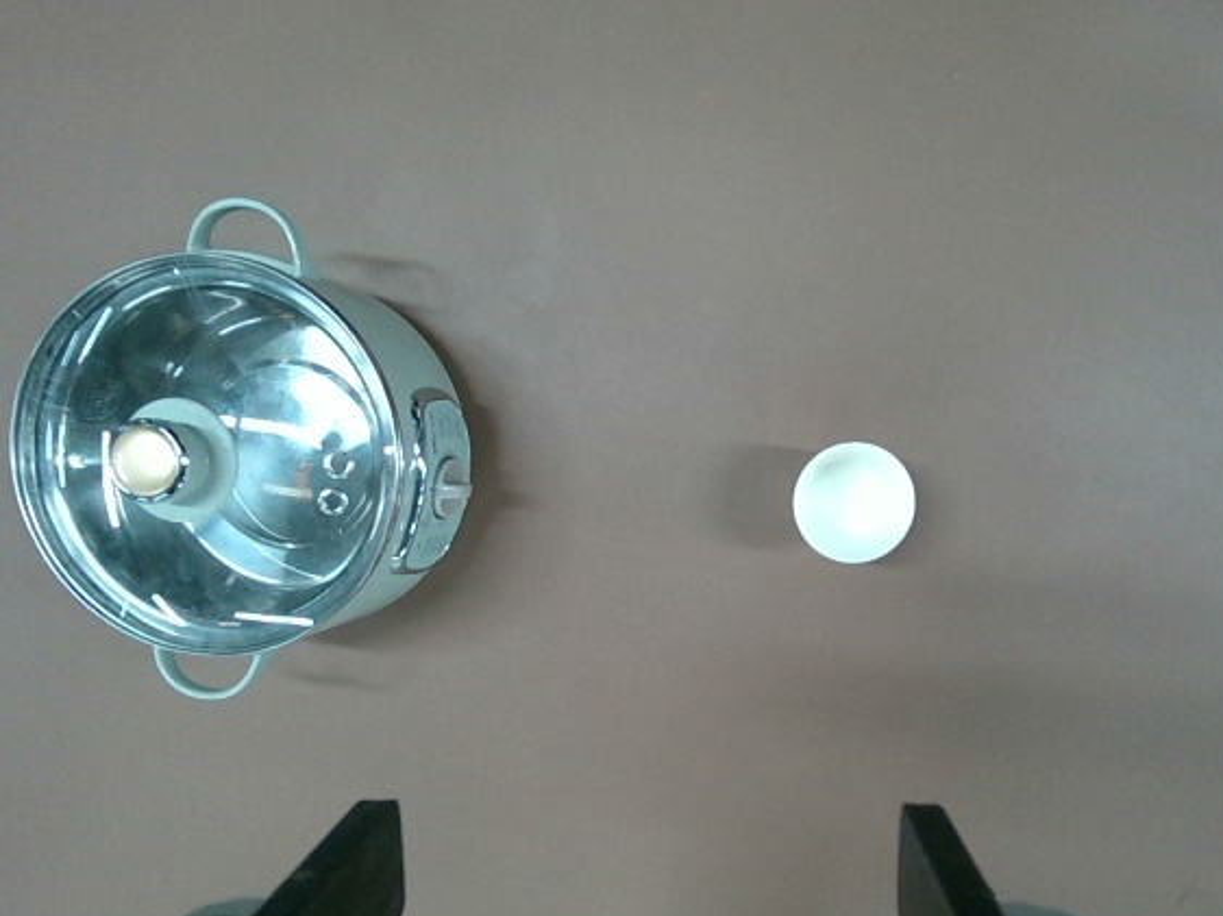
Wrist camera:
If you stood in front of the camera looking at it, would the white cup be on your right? No.
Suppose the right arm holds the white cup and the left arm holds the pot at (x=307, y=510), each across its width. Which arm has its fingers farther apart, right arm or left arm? Left arm.
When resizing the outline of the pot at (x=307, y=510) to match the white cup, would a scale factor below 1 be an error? No.
